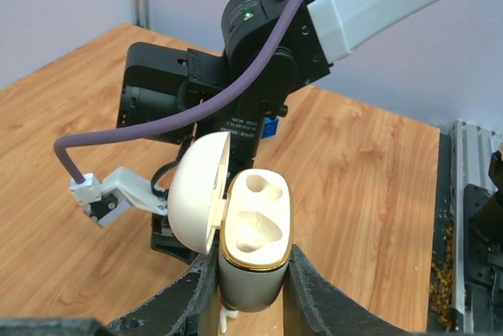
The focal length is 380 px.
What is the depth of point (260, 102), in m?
0.282
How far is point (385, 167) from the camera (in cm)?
61.9
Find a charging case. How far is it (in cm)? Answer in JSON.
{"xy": [251, 215], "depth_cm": 12.0}
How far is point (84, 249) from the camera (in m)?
0.428
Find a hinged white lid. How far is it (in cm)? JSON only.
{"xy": [195, 207], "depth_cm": 11.0}
